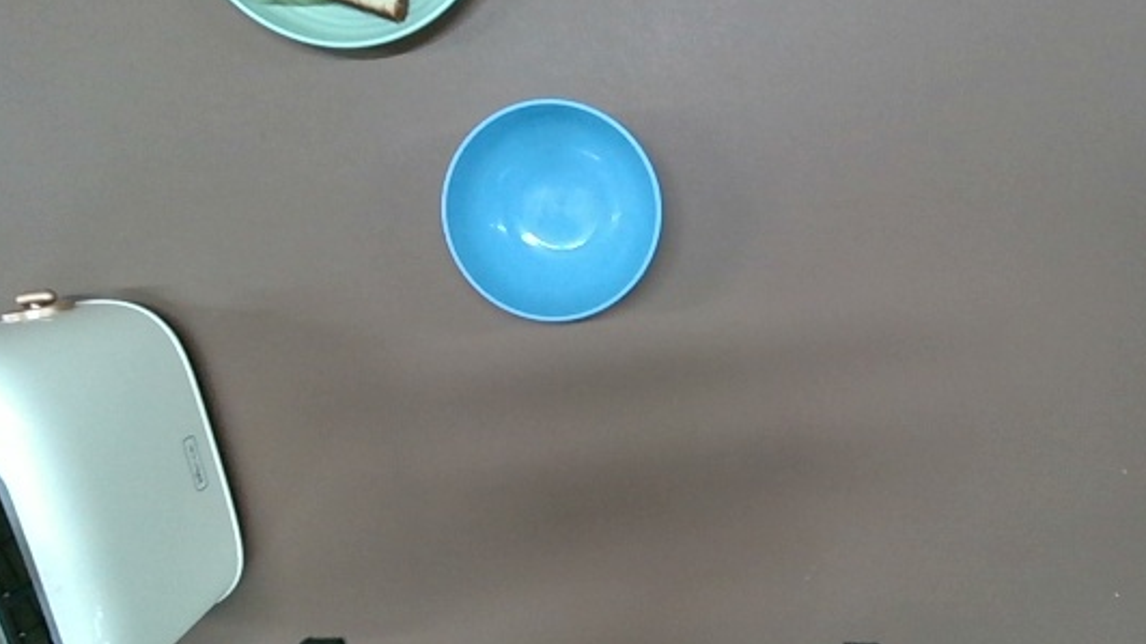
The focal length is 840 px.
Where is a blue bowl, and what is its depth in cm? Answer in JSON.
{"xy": [550, 190], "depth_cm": 54.7}
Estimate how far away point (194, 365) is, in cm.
58.7
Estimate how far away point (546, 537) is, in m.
0.61
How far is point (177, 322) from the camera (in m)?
0.58
